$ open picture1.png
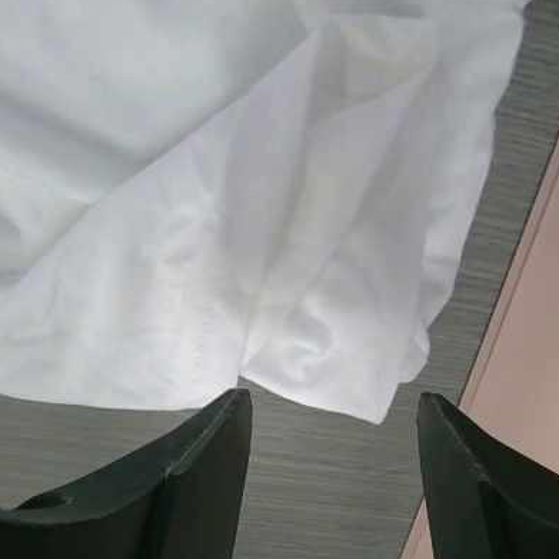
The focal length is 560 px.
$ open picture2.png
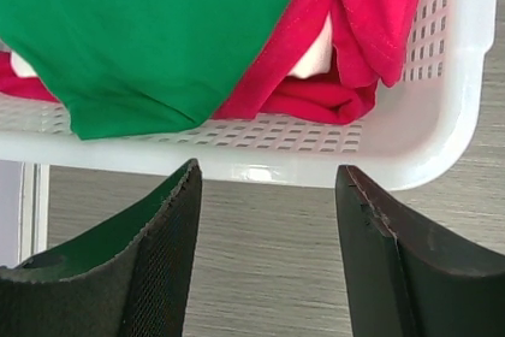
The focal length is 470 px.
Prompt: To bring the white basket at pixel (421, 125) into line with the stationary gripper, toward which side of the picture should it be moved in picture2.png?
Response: Left

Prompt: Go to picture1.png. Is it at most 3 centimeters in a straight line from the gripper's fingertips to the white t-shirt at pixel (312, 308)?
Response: Nope

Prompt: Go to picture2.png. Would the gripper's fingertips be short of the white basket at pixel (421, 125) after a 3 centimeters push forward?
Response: Yep

